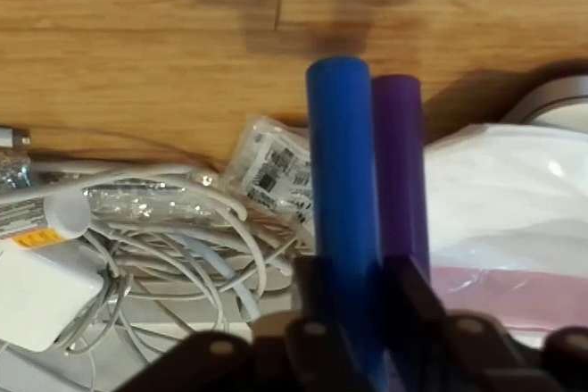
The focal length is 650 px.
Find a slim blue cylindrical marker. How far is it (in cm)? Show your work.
Pixel: (341, 134)
Opposite edges: (315, 227), (377, 223)
Span in the image = √((377 - 315)² + (227 - 223)²) = 62 px
Real span ≈ 1.6 cm
Distance = focal length · real span / span in the image = 650 · 1.6 / 62 = 16.8 cm
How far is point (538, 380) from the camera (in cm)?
10.0
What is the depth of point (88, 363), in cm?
47.1
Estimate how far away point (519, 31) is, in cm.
17.6
